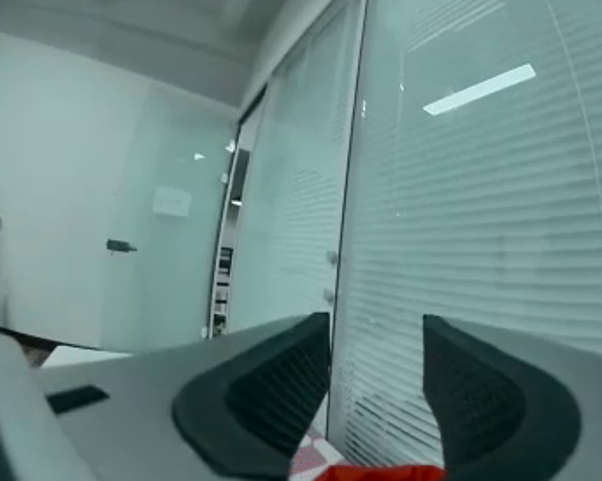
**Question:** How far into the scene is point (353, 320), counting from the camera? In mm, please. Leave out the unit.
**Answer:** 611

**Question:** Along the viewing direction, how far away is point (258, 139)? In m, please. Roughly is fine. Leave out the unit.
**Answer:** 1.68

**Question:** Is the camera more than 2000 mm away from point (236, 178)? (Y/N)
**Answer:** Y

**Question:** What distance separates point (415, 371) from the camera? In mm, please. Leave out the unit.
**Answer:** 439

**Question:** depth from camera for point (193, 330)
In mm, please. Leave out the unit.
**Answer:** 2490

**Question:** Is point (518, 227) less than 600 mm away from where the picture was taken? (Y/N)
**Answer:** Y

